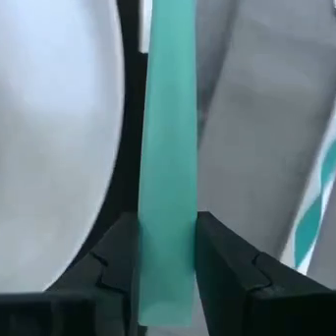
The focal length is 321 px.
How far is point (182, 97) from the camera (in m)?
0.097
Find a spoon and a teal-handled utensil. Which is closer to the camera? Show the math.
Spoon: pixel (332, 167), depth ≈ 13.8 cm
Teal-handled utensil: pixel (166, 128), depth ≈ 9.9 cm
Depths: 9.9 < 13.8
Closer: teal-handled utensil
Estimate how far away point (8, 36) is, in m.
0.157
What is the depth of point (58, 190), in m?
0.167
